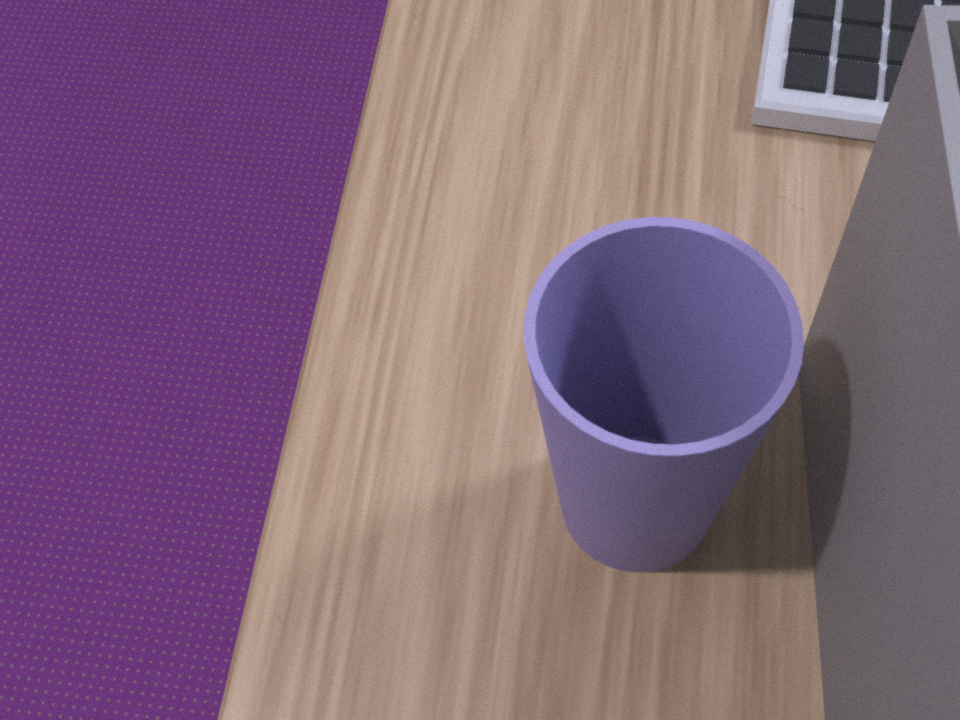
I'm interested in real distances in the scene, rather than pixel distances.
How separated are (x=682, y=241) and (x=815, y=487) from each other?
0.360 ft

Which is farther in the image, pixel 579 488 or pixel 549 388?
pixel 579 488

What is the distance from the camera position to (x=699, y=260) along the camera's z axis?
1.141ft

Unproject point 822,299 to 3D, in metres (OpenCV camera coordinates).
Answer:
(0.110, -0.019, 0.404)

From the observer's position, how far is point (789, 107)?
484mm

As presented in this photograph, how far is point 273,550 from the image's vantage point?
0.418 metres

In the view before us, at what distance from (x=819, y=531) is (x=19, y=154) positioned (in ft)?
4.277

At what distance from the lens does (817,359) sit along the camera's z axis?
1.342 ft

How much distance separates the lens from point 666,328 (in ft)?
1.236

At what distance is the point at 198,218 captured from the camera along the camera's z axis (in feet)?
4.689

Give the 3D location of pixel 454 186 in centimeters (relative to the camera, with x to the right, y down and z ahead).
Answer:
(-1.0, -6.7, 48.9)

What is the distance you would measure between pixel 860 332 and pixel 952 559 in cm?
10.1

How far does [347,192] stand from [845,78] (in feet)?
0.646

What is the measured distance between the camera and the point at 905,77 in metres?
0.310

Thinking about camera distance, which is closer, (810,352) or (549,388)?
(549,388)

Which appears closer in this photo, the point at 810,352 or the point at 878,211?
the point at 878,211

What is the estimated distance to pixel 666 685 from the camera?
38.9 cm
